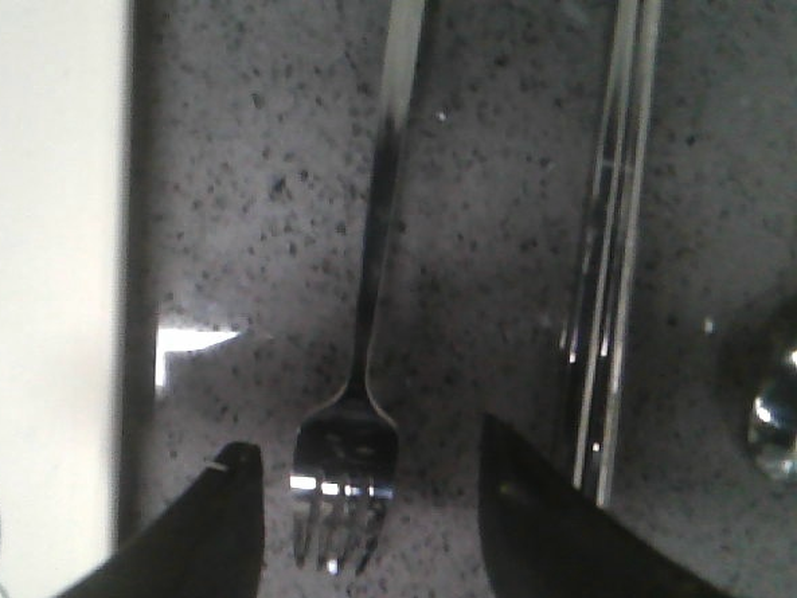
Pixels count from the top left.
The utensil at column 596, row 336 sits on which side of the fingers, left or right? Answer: Right
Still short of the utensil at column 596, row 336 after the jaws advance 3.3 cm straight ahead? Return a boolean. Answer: True
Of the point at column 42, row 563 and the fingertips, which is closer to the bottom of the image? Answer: The point at column 42, row 563
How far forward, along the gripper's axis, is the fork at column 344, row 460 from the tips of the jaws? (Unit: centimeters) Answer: Roughly 4 cm
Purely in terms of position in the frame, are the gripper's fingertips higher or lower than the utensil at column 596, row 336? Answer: Lower
